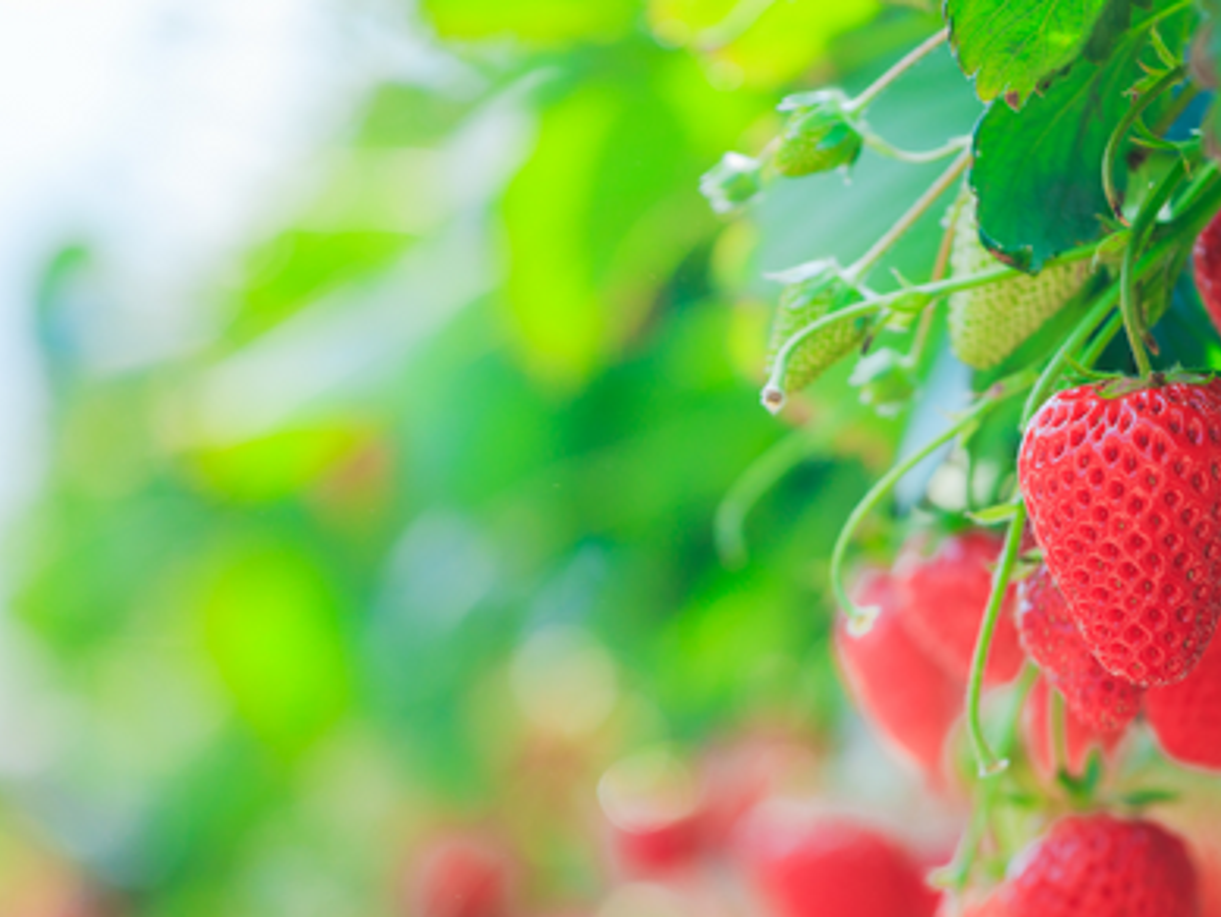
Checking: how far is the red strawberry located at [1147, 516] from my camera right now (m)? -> 0.34 m.
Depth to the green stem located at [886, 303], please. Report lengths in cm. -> 34 cm.
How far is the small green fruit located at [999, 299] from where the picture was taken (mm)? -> 355 mm.
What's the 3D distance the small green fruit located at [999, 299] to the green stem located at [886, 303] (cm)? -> 2 cm.
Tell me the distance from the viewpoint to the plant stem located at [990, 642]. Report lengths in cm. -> 36 cm.
